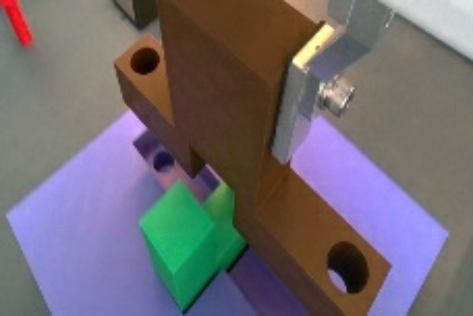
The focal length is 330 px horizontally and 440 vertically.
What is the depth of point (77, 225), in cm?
23.4
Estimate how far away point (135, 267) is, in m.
0.221
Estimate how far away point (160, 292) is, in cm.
21.3
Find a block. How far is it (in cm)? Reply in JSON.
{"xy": [177, 231], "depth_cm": 17.5}
